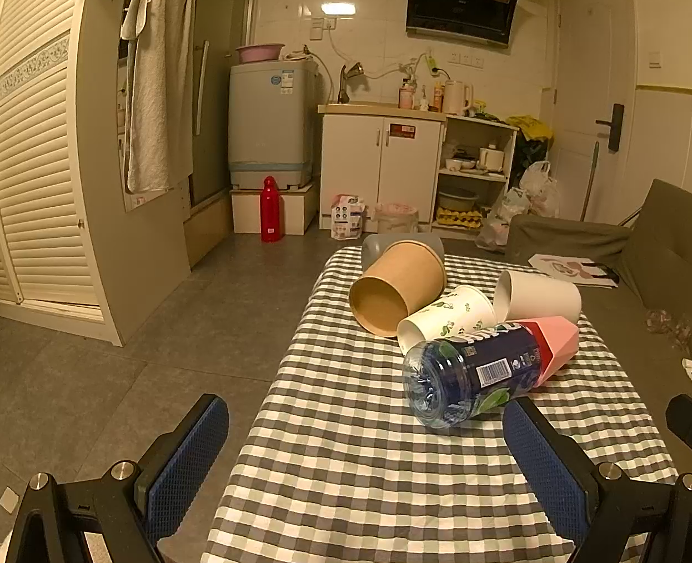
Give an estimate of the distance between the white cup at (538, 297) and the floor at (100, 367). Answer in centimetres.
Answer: Around 125.9 cm.
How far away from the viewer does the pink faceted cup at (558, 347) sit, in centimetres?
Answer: 25.7 cm from the camera.
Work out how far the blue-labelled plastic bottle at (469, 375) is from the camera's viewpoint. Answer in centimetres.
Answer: That's 22.4 cm.
